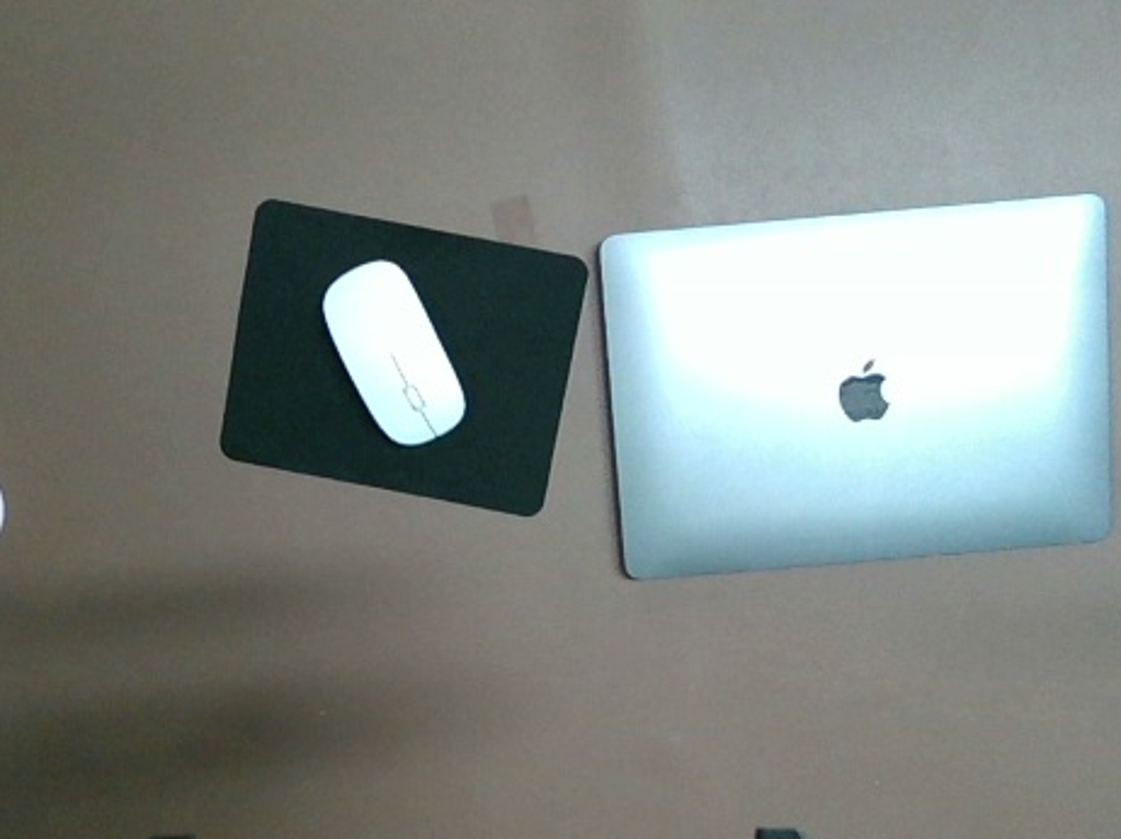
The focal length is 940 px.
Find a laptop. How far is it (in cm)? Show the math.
Location: (865, 384)
Edge pixels: (612, 408), (1108, 367)
Apparent size = sqrt((1108 - 612)^2 + (408 - 367)^2) = 498 px
Actual size ≈ 30.3 cm
Depth = focal length * actual size / apparent size = 940 * 30.3 / 498 = 57.2 cm
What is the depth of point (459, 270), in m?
0.574
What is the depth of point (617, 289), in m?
0.567
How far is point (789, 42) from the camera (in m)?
0.556
